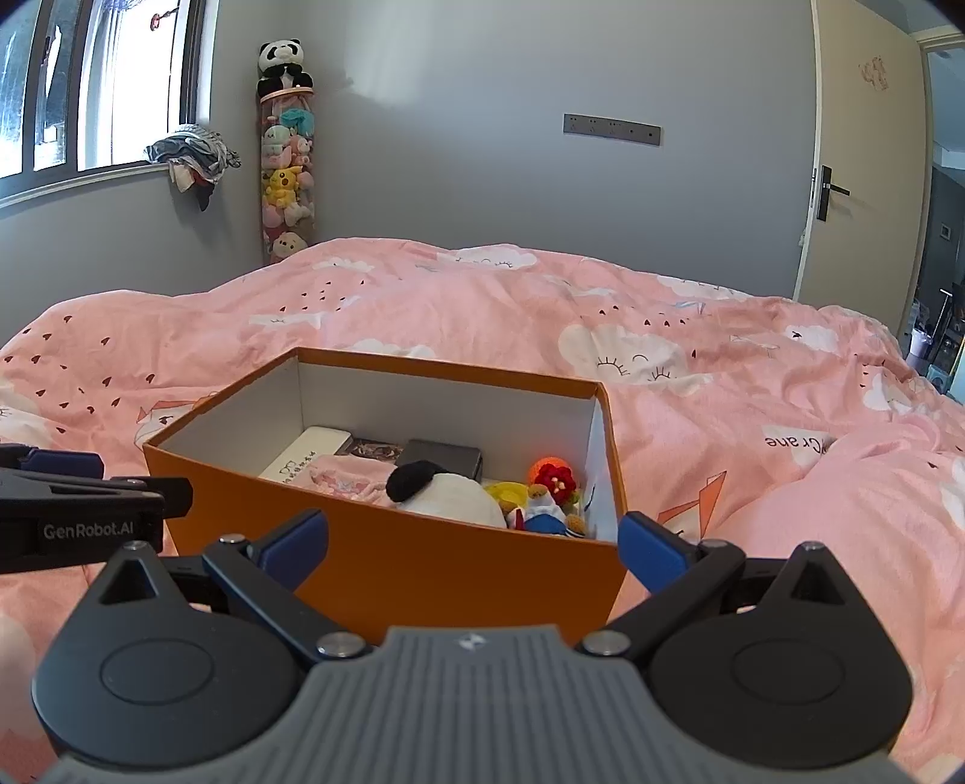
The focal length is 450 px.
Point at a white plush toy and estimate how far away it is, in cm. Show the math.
Pixel: (420, 488)
Edge pixels: (386, 480), (496, 501)
Size in pixels = √((496 − 386)² + (501 − 480)²) = 112 px
Actual size ≈ 7.5 cm
Distance = focal length × actual size ÷ size in pixels = 450 × 7.5 ÷ 112 = 30.1 cm
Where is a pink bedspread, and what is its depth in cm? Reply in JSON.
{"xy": [775, 423], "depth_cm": 47.9}
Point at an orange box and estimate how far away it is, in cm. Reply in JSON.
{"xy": [393, 567], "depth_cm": 22.2}
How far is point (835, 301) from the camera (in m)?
1.59
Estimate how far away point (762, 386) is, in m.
0.61
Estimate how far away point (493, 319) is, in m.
0.57
